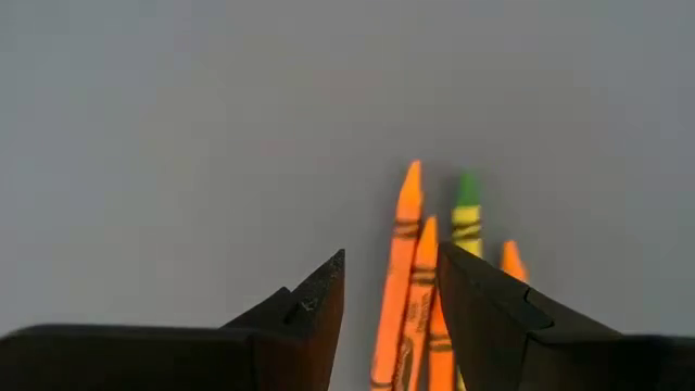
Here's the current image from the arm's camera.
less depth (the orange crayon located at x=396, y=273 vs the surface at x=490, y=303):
surface at x=490, y=303
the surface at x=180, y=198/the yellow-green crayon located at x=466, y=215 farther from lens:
surface at x=180, y=198
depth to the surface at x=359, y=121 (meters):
0.13
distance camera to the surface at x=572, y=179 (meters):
0.12
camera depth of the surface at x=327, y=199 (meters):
0.13
